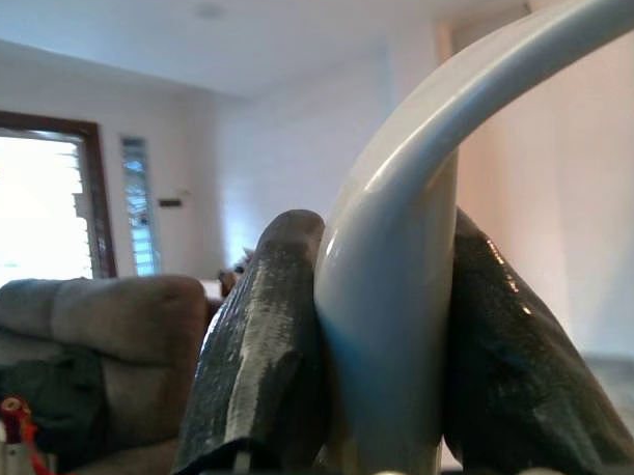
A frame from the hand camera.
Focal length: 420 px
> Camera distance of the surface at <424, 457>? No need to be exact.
Around 68 mm.
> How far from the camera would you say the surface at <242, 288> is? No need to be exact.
Around 65 mm.
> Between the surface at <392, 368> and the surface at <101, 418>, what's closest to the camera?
The surface at <392, 368>.
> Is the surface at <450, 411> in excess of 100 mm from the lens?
No.
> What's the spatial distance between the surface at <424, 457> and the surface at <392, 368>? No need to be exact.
Around 18 mm.
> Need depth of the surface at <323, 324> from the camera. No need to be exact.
Around 61 mm.
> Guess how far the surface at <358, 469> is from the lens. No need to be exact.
Around 68 mm.
